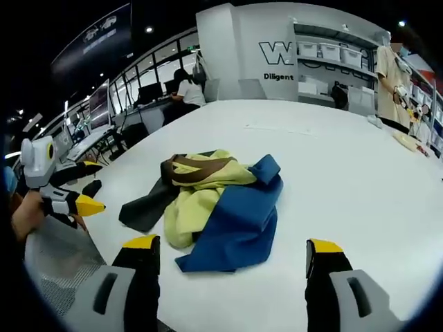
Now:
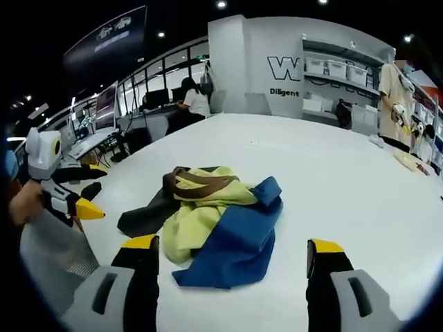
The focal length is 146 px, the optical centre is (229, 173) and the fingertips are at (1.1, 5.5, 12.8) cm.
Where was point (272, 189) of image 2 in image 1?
[270, 167]
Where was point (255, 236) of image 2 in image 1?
[256, 215]
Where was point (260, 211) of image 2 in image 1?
[260, 189]
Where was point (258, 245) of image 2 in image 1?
[260, 224]
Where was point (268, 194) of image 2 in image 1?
[267, 172]
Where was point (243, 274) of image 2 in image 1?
[247, 255]
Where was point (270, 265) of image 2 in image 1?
[274, 245]
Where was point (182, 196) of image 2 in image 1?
[181, 181]
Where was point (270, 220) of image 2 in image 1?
[271, 198]
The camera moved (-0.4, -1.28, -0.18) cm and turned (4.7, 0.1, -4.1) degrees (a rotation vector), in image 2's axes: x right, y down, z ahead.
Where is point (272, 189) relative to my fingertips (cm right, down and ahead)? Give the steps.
In image 1: (270, 167)
Lens distortion: small
With the camera's turn undone = (270, 167) rotated by (-4.7, -0.1, 4.1) degrees = (270, 182)
Parallax in y = 182 − 189 = -7 px, too small to triangulate
Depth ≈ 22.7 cm
Right of the camera = (x − centre x) × depth ÷ focal length = (272 − 229) × 22.7 ÷ 146 = 6.7 cm
Down from the camera = (y − centre y) × depth ÷ focal length = (189 − 173) × 22.7 ÷ 146 = 2.5 cm
From the fingertips = (right, down, depth) − fingertips = (6.7, 2.5, 22.7) − (1.1, 5.5, 12.8) = (5.6, -3.0, 9.9) cm
Is that point where the fingertips would close? no
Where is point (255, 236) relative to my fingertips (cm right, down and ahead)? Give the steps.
In image 1: (256, 215)
Lens distortion: small
With the camera's turn undone = (256, 215) rotated by (-4.7, -0.1, 4.1) degrees = (253, 230)
Parallax in y = 230 − 236 = -6 px, too small to triangulate
Depth ≈ 18.5 cm
Right of the camera ≈ 3.4 cm
Down from the camera ≈ 8.7 cm
From the fingertips = (right, down, depth) − fingertips = (3.4, 8.7, 18.5) − (1.1, 5.5, 12.8) = (2.3, 3.2, 5.7) cm
Is that point where the fingertips would close? no
